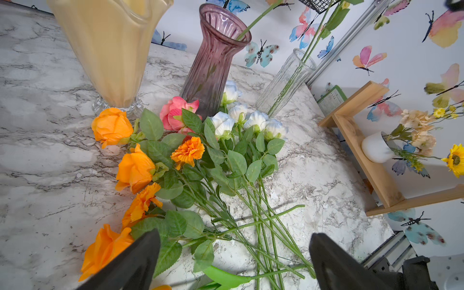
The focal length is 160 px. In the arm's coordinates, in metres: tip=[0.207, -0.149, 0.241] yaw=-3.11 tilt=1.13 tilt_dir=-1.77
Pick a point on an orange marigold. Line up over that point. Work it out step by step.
Orange marigold: pixel (191, 151)
Going straight down, the gripper lands at: (177, 257)
Error right in the picture ≈ -0.012 m (as if seen from straight overhead; perspective puts the point's pixel right of the landing spot)
Error up in the picture ≈ 0.143 m
Picture right, in the arm's axes = (cos(yaw), sin(yaw)) = (cos(-3.11), sin(-3.11)) = (-1.000, -0.032)
Picture up, in the arm's axes = (-sin(yaw), cos(yaw)) = (0.032, -1.000)
Move = error right × picture right + error up × picture up = -0.012 × (-1.000, -0.032) + 0.143 × (0.032, -1.000) = (0.017, -0.143) m
New position = tip + move = (0.207, -0.149) + (0.017, -0.143) = (0.224, -0.292) m
Distance to move = √(0.017² + (-0.143)²) = 0.144 m
Lined up already (within 0.02 m)? 0.144 ≥ 0.02, so no
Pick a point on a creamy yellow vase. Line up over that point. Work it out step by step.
Creamy yellow vase: pixel (108, 28)
Going straight down, the gripper lands at: (177, 257)
Error right in the picture ≈ -0.140 m
Error up in the picture ≈ 0.198 m
Picture right, in the arm's axes = (cos(yaw), sin(yaw)) = (cos(-3.11), sin(-3.11)) = (-1.000, -0.032)
Picture up, in the arm's axes = (-sin(yaw), cos(yaw)) = (0.032, -1.000)
Move = error right × picture right + error up × picture up = -0.140 × (-1.000, -0.032) + 0.198 × (0.032, -1.000) = (0.146, -0.194) m
New position = tip + move = (0.207, -0.149) + (0.146, -0.194) = (0.353, -0.343) m
Distance to move = √(0.146² + (-0.194)²) = 0.243 m
Lined up already (within 0.02 m)? 0.243 ≥ 0.02, so no
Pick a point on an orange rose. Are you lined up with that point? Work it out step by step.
Orange rose: pixel (112, 127)
Going straight down, the gripper lands at: (177, 257)
Error right in the picture ≈ -0.146 m
Error up in the picture ≈ 0.176 m
Picture right, in the arm's axes = (cos(yaw), sin(yaw)) = (cos(-3.11), sin(-3.11)) = (-1.000, -0.032)
Picture up, in the arm's axes = (-sin(yaw), cos(yaw)) = (0.032, -1.000)
Move = error right × picture right + error up × picture up = -0.146 × (-1.000, -0.032) + 0.176 × (0.032, -1.000) = (0.152, -0.171) m
New position = tip + move = (0.207, -0.149) + (0.152, -0.171) = (0.359, -0.320) m
Distance to move = √(0.152² + (-0.171)²) = 0.229 m
Lined up (within 0.02 m)? 0.229 ≥ 0.02, so no
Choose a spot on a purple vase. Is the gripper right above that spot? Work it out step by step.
Purple vase: pixel (202, 77)
Going straight down, the gripper lands at: (177, 257)
Error right in the picture ≈ -0.020 m (as if seen from straight overhead; perspective puts the point's pixel right of the landing spot)
Error up in the picture ≈ 0.287 m
Picture right, in the arm's axes = (cos(yaw), sin(yaw)) = (cos(-3.11), sin(-3.11)) = (-1.000, -0.032)
Picture up, in the arm's axes = (-sin(yaw), cos(yaw)) = (0.032, -1.000)
Move = error right × picture right + error up × picture up = -0.020 × (-1.000, -0.032) + 0.287 × (0.032, -1.000) = (0.029, -0.286) m
New position = tip + move = (0.207, -0.149) + (0.029, -0.286) = (0.236, -0.435) m
Distance to move = √(0.029² + (-0.286)²) = 0.287 m
Lined up (within 0.02 m)? 0.287 ≥ 0.02, so no
